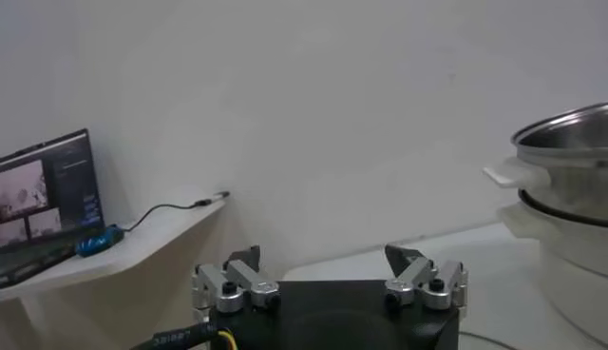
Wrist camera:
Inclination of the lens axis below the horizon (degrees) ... 8
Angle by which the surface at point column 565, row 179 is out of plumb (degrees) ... 3
